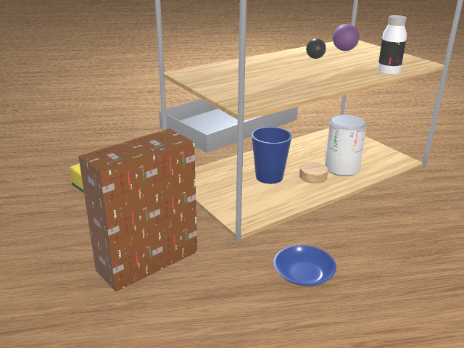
which of the can at 345,145 and the bowl at 304,265 does the camera see from farther away
can

what is distance of pixel 414,75 to the camera
Report lengths in mm.
952

Quick sanity check: pixel 156,212 more than 300 mm out from the camera?
yes

Can you tell how far the bottle at 393,46 is from the camera (mm)?
919

Checking: how far is the cylinder at 313,172 from my camera right now (mm)?
1015

Camera-to-pixel 107,195 range (mm)?
668

Estimate how far from the lens pixel 122,302 is. Report lengths in mm.
725

Is pixel 310,175 nearer the camera than pixel 133,221 is?
no

